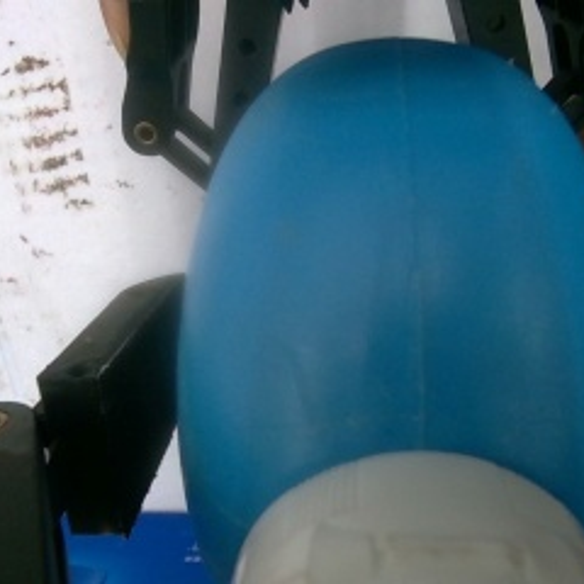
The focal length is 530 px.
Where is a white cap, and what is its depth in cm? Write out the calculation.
Pixel: (419, 517)
Opposite edges: (261, 518), (573, 518)
Span in pixels = 573 − 261 = 312 px
Physical span ≈ 3.4 cm
Depth = focal length × physical span ÷ span in pixels = 530 × 3.4 ÷ 312 = 5.8 cm
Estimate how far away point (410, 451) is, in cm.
6.3
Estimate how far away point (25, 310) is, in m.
0.289
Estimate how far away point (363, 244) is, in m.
0.065
